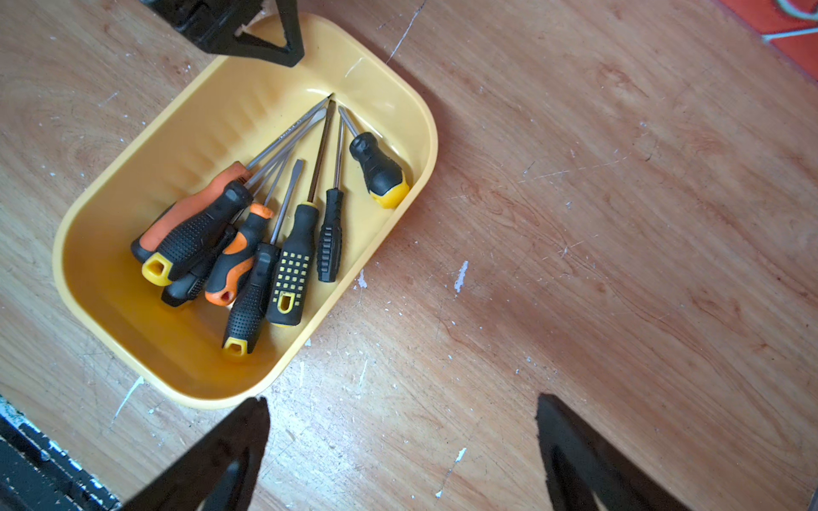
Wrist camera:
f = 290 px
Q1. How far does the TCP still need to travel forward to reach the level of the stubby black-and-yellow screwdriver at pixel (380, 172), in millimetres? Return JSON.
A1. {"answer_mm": 179}

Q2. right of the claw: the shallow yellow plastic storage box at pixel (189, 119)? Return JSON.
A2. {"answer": false}

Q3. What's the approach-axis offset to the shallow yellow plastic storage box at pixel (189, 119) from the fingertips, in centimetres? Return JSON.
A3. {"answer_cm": 16.7}

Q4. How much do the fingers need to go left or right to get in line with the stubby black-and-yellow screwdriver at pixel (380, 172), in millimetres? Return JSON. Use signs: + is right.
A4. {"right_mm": -20}

